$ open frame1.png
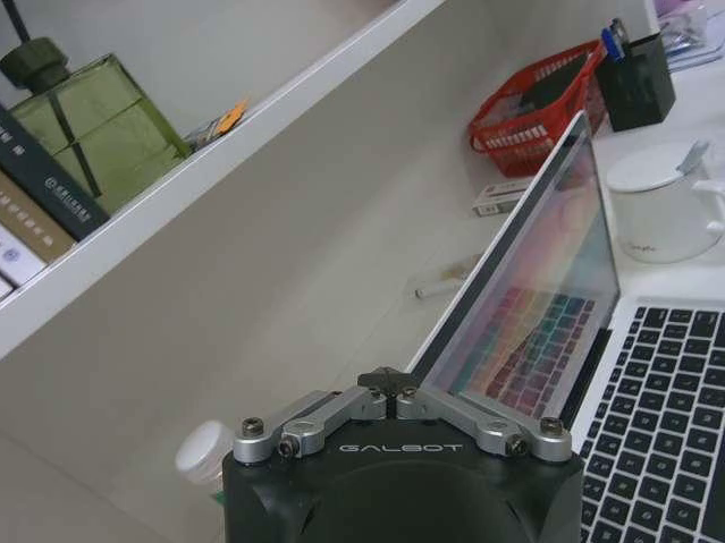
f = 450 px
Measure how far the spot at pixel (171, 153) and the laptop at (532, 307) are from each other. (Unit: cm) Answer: 30.9 centimetres.
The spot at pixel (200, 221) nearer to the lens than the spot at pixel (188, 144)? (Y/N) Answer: N.
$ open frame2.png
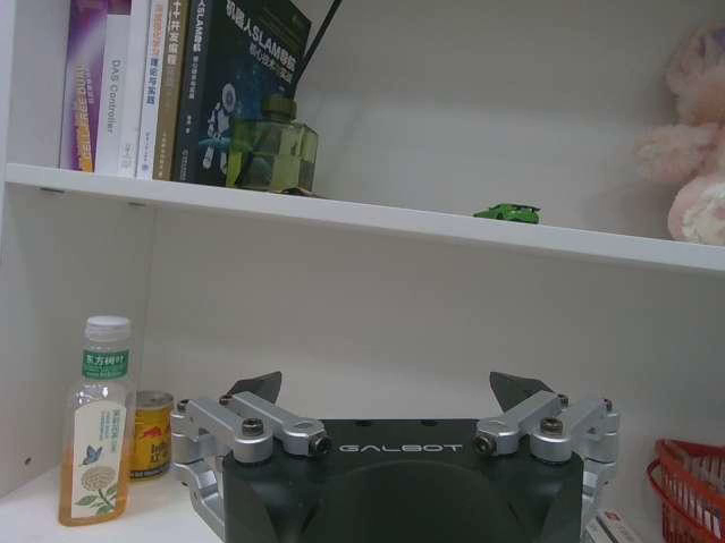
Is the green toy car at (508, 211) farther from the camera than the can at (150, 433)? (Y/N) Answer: N.
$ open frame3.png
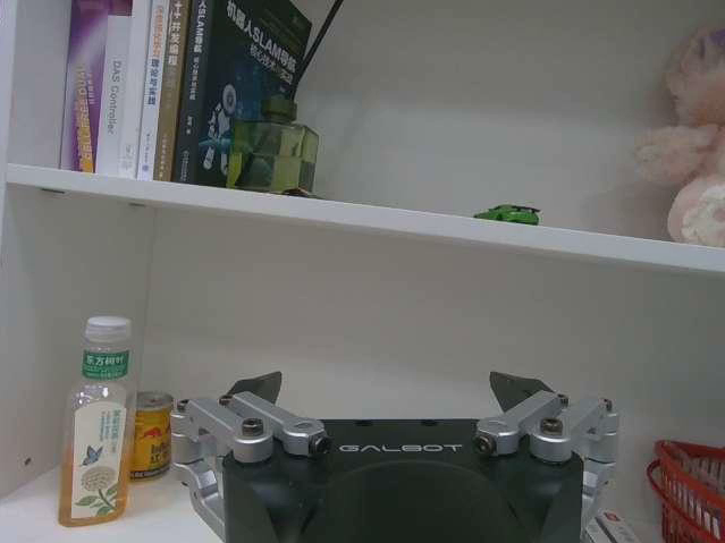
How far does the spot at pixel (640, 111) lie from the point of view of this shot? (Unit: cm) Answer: 55.7 centimetres.
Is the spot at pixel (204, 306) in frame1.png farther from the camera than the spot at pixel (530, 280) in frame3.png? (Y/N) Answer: N.
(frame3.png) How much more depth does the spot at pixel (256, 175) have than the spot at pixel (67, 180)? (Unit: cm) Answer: 9.1 centimetres.
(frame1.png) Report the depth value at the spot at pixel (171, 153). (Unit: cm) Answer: 36.6 centimetres.
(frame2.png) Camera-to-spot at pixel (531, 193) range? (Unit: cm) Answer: 58.0 centimetres.
